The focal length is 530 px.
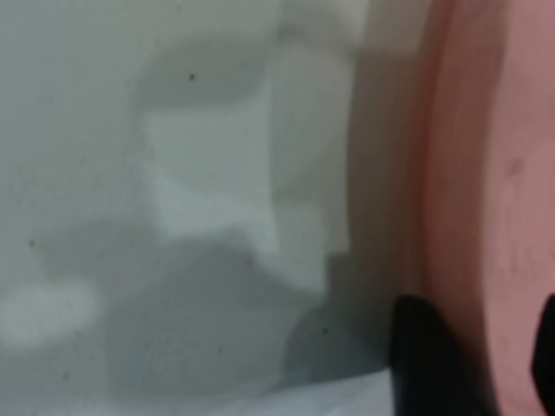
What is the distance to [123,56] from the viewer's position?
8.6cm

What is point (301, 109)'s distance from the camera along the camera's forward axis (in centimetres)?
10.6

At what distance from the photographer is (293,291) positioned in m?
0.115

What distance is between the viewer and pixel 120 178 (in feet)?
0.295

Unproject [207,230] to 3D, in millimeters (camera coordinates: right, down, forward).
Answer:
(-14, 3, 101)

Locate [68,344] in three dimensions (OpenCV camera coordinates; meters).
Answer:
(-0.036, 0.022, 0.091)

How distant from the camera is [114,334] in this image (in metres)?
0.095

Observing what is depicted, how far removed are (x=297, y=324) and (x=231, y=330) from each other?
1.6 cm

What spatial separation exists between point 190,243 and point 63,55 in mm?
38

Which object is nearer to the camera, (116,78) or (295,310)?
(116,78)

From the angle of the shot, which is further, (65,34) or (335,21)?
(335,21)

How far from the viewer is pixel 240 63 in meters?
0.097

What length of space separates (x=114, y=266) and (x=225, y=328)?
2.7cm

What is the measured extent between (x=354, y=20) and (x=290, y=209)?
0.041 meters

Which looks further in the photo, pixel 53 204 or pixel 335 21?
pixel 335 21

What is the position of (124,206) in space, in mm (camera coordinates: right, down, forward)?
(-27, -1, 91)

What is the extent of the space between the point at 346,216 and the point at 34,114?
2.59 inches

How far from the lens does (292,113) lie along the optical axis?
0.346 feet

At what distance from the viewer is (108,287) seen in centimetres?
9.3

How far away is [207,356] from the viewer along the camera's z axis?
4.19 inches
